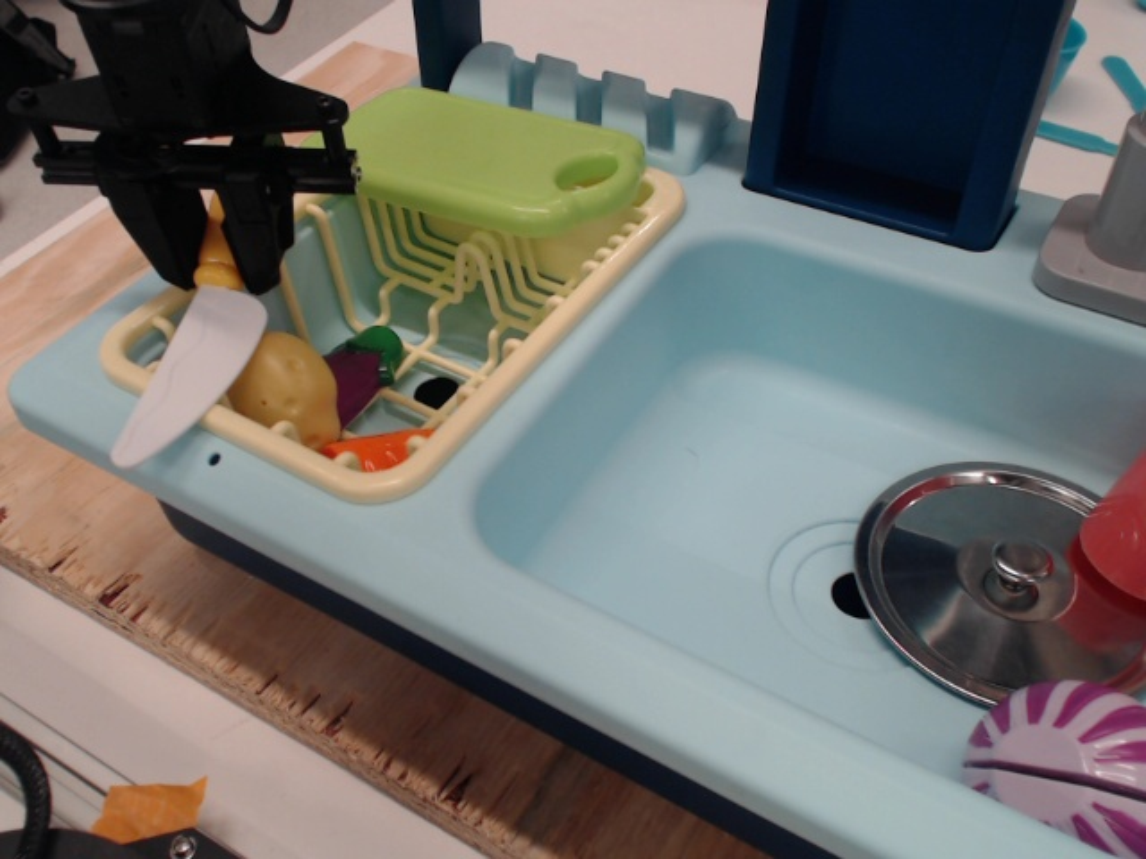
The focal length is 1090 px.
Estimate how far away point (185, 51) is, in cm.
30.1
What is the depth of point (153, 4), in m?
0.284
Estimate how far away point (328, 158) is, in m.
0.334
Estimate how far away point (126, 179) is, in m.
0.334
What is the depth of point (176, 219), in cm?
36.2
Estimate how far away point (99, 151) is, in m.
0.337
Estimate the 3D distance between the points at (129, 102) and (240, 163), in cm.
3.5
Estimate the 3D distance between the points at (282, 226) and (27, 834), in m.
0.203
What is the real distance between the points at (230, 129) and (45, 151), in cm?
6.9
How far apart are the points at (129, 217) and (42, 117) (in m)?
0.037
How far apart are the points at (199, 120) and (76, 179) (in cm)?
5.9
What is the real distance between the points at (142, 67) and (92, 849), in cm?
20.7
